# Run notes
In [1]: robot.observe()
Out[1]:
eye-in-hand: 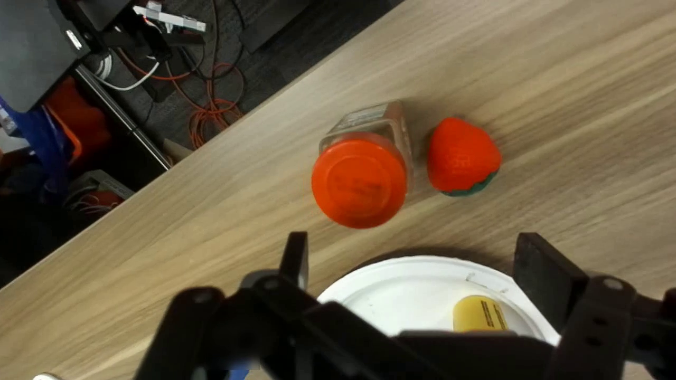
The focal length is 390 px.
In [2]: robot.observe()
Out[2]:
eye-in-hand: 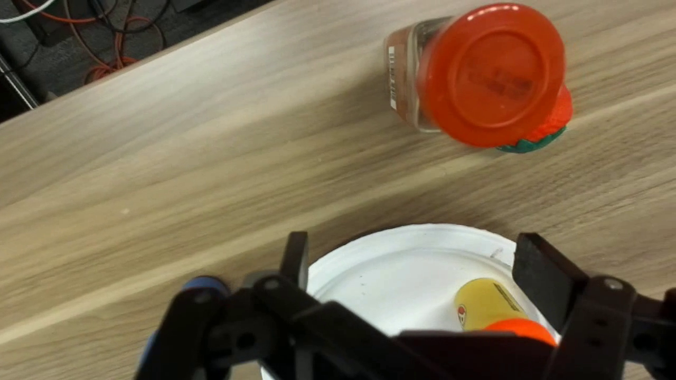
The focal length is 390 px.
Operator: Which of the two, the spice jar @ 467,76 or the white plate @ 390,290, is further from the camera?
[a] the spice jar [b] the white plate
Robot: b
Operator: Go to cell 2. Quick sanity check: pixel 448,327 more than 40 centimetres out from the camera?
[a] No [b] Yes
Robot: a
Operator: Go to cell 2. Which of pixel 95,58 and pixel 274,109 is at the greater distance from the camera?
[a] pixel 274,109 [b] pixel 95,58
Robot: b
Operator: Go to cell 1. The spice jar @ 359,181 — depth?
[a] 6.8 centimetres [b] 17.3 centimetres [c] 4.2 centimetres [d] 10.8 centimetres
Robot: b
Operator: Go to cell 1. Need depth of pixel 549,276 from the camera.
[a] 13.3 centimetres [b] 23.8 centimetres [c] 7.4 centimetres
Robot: a
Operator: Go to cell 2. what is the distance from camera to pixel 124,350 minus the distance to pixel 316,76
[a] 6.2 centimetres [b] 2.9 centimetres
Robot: a
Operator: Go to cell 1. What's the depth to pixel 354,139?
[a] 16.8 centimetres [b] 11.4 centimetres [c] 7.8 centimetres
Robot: a
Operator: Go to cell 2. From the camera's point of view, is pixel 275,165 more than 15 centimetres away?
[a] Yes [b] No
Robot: a
